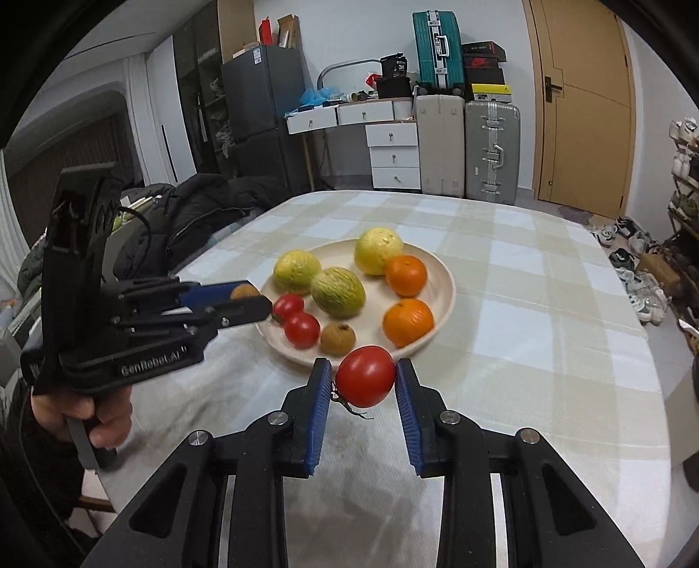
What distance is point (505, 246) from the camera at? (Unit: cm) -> 39.4 centimetres.
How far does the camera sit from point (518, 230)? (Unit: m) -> 0.438 metres.
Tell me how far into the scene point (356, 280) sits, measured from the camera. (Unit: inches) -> 10.9 inches.
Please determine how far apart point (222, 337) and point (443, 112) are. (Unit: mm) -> 1987 millimetres.
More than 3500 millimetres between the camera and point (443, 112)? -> No.
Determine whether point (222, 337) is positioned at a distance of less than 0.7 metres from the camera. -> Yes.
